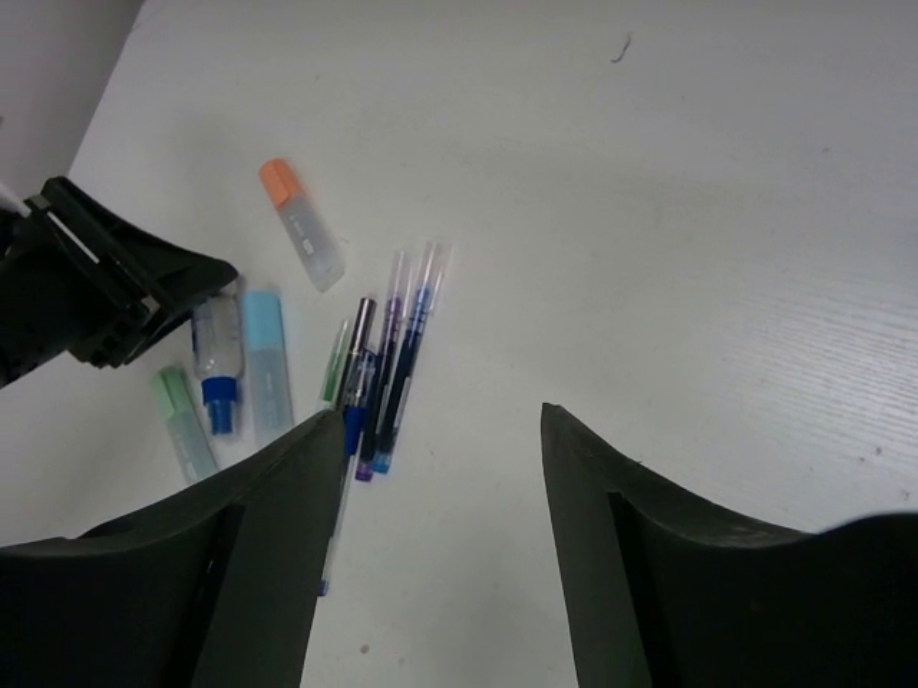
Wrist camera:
How far past the fingertips, in the pointing direction, is the green pen seen at 336,361, in cm?
=> About 14.4 cm
Along the tool's pointing axis, how far past the tip is the orange highlighter seen at 313,244, in cm?
=> About 21.7 cm
Am I, at my fingertips, closer than 80 cm to the green highlighter seen at 169,383?
=> Yes
Find the left/right offset of the green pen seen at 336,361 relative to the tips of the gripper. Use cm.
=> 7.4 cm left
For the next grasp on the orange highlighter seen at 313,244, shift left or shift right?
=> Left
